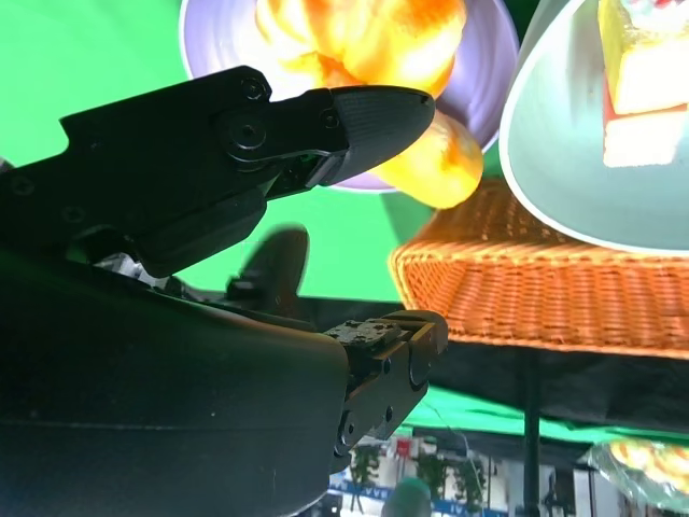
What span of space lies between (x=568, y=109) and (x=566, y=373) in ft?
2.13

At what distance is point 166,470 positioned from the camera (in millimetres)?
56

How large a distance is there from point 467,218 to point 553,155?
0.07m

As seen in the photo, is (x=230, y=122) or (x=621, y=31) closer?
(x=230, y=122)

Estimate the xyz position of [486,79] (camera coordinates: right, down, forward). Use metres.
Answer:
(0.081, -0.105, 0.245)

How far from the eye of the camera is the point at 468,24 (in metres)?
0.22

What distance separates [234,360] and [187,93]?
4.7 centimetres

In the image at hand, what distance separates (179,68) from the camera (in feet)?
0.91

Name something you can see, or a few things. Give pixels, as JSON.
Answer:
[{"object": "plate", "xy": [216, 65]}]

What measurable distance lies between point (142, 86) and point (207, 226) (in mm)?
281

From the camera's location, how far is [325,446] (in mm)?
80

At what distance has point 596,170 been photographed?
0.823ft

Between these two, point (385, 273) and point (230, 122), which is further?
point (385, 273)

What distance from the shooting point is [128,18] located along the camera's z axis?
9.88 inches

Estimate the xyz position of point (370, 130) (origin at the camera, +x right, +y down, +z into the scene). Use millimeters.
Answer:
(5, -29, 96)

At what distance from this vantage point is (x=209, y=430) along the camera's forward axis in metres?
0.06

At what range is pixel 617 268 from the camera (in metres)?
0.40

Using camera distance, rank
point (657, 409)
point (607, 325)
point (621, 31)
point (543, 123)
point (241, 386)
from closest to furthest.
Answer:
point (241, 386) → point (621, 31) → point (543, 123) → point (607, 325) → point (657, 409)
